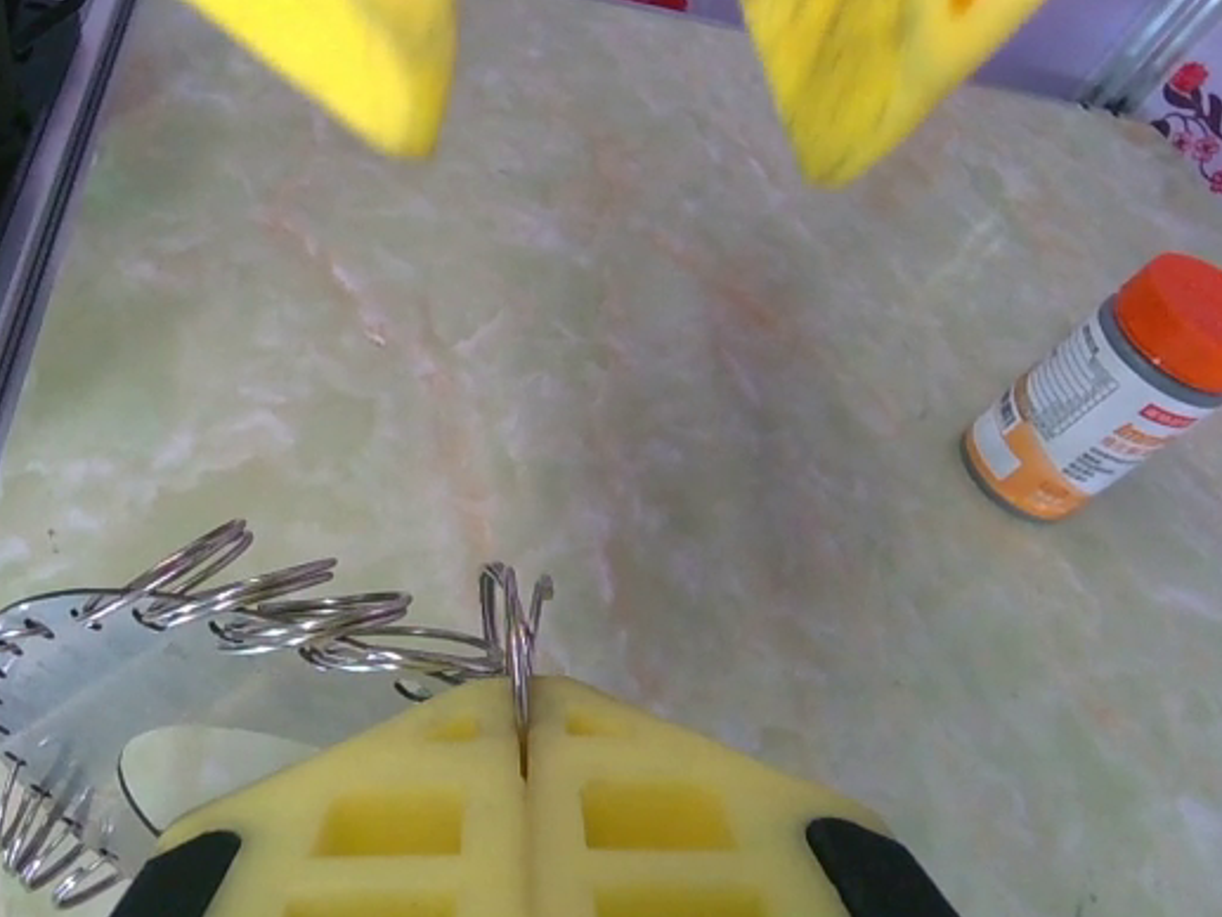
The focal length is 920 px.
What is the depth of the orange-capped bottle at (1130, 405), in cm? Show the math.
True size ≈ 4.9 cm
Opposite edges: (1070, 337), (1164, 443)
Size in the image = √((1164 − 1070)² + (443 − 337)²) = 142 px
Distance from the camera = focal length × true size / size in the image = 920 × 4.9 / 142 = 31.7 cm
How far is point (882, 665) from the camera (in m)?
0.316
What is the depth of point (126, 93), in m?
0.399
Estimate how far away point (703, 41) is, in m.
0.576
